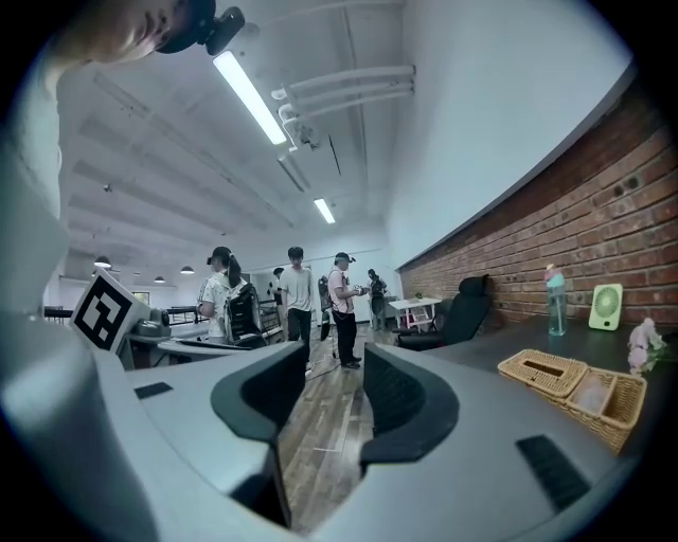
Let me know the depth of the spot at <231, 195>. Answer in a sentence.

The estimated depth of the spot at <231, 195> from the camera is 313.5 cm.

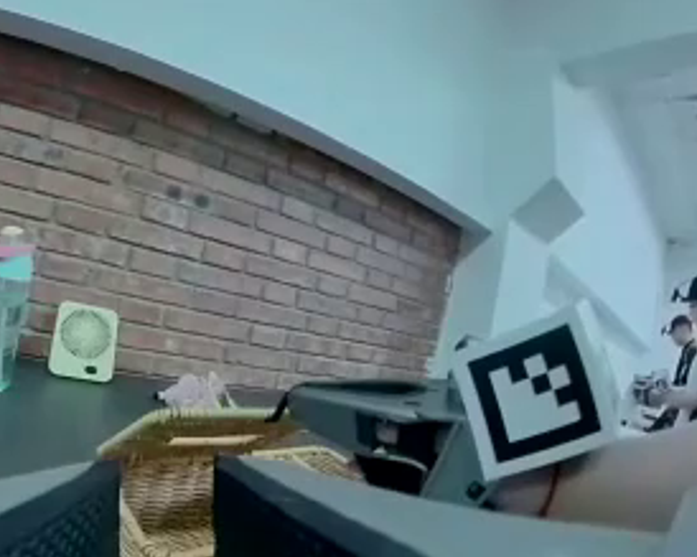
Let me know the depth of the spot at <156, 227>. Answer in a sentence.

The estimated depth of the spot at <156, 227> from the camera is 79.6 cm.

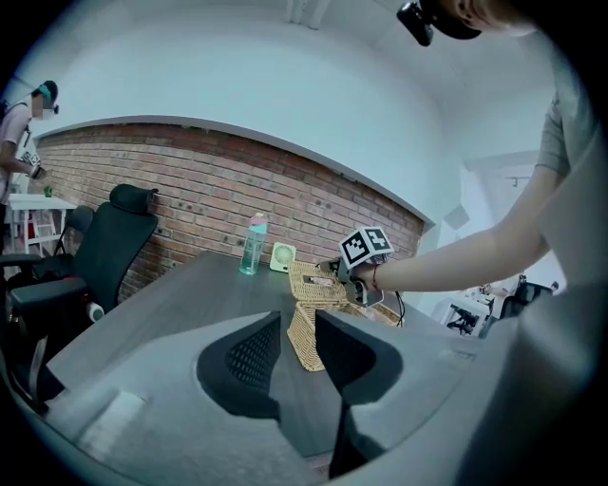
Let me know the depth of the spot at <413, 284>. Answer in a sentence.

The estimated depth of the spot at <413, 284> from the camera is 21.3 cm.

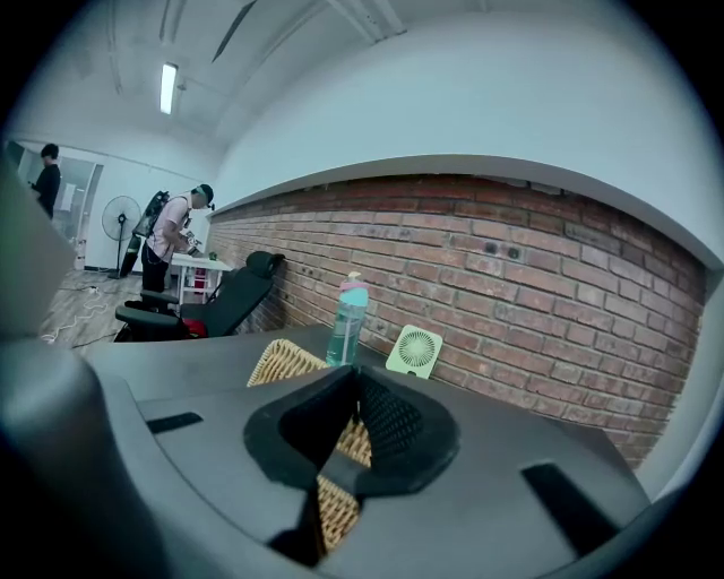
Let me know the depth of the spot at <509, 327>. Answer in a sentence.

The estimated depth of the spot at <509, 327> from the camera is 40.4 cm.

